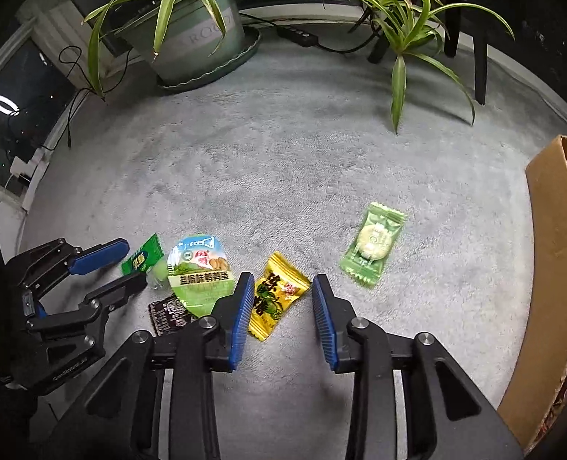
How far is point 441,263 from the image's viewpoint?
114 mm

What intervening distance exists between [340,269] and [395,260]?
0.111 feet

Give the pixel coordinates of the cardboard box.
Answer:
(548, 248)

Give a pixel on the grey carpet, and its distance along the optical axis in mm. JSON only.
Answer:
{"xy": [280, 156], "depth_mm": 158}

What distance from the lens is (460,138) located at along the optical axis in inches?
5.25

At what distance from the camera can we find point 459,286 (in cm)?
10.7

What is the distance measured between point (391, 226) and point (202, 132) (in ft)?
0.571

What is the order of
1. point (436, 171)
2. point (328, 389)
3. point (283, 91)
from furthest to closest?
point (283, 91)
point (436, 171)
point (328, 389)

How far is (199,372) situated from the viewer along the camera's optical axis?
0.053 meters

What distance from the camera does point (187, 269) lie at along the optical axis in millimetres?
124

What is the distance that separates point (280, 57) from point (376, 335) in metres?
0.268

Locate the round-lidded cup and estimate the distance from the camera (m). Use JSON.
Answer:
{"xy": [200, 271], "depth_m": 0.125}

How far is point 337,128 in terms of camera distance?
0.512 feet

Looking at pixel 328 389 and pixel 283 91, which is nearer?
pixel 328 389

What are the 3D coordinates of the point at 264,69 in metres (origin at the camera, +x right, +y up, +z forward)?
(-0.020, 0.172, 0.197)

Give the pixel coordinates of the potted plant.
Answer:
[192, 32]

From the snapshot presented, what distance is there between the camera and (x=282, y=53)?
202 millimetres

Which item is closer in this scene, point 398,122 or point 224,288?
point 224,288

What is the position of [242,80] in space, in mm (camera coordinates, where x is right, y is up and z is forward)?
(-43, 156, 197)

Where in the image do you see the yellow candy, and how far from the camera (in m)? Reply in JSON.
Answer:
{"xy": [277, 301], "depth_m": 0.124}

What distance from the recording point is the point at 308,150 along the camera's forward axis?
0.507 ft

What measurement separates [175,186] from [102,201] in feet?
0.372
